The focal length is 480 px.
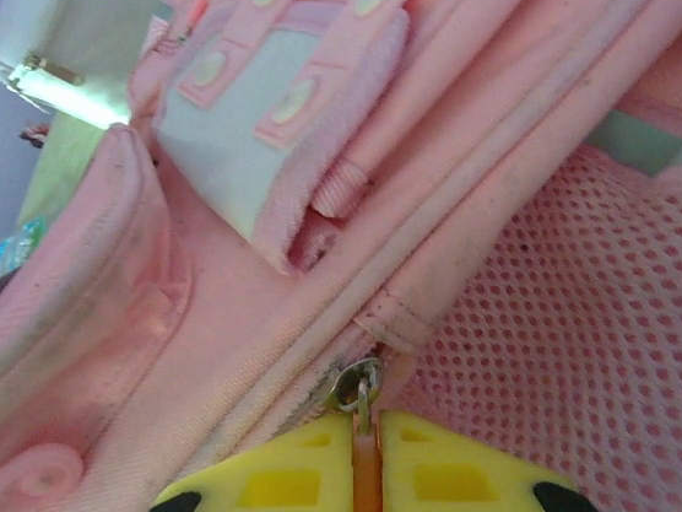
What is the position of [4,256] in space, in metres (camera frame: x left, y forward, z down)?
(0.389, 0.559, 0.000)

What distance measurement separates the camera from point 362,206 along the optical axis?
0.100 meters

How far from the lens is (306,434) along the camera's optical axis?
0.267 feet

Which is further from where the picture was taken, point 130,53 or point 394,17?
point 130,53

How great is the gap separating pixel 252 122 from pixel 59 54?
0.325 meters

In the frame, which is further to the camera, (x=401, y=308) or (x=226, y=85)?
(x=226, y=85)

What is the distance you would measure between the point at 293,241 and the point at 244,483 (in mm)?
48

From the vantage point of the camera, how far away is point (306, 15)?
0.453ft

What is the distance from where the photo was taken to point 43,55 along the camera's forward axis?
0.360 m

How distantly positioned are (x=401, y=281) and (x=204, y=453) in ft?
0.177

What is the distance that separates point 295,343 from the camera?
0.311 ft

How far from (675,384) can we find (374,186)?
7.3 cm

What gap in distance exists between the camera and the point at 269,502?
7.1 cm

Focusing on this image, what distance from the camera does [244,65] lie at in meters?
0.150

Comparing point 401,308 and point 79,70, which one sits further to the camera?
point 79,70

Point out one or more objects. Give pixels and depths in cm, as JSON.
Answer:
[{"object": "metal slider", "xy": [356, 384], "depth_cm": 9.3}]

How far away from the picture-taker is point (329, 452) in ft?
0.245

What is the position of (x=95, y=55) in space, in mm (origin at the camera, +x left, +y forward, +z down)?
(194, 378, -158)
